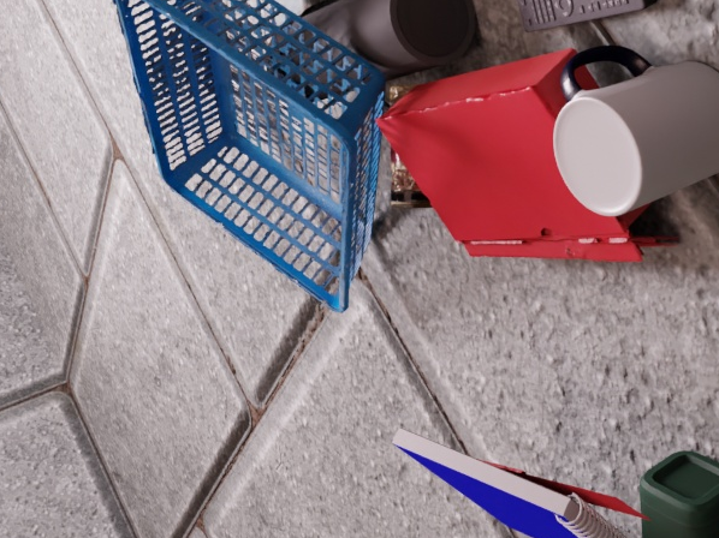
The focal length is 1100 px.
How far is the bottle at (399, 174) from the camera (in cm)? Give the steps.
Edges: (408, 84), (410, 208)
Physical size ≈ 10.7 cm
Size in the image = √((410 − 408)² + (208 − 84)²) = 124 px
Distance from the camera = focal length × physical size / size in the image = 1100 × 10.7 / 124 = 94.9 cm
